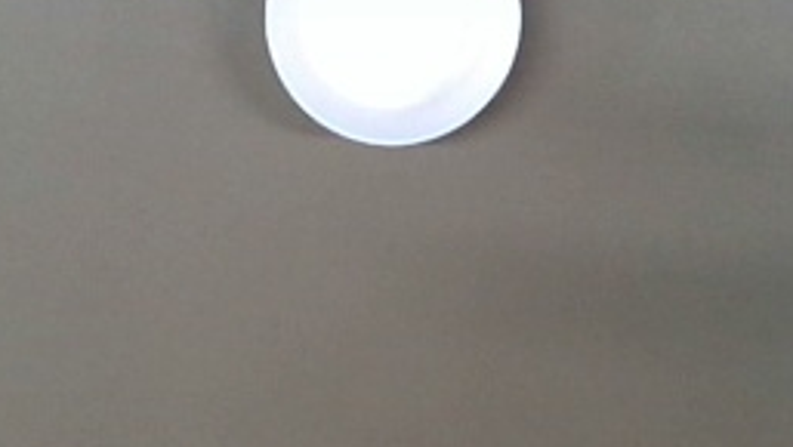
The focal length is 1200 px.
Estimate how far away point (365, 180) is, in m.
0.62
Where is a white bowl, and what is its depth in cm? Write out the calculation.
Position in the image: (393, 23)
Edges: (266, 18), (523, 18)
Apparent size = 523 - 266 = 257 px
Actual size ≈ 12.6 cm
Distance = focal length · actual size / apparent size = 1200 · 12.6 / 257 = 58.8 cm
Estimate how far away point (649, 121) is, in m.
0.61
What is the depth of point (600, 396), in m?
0.62
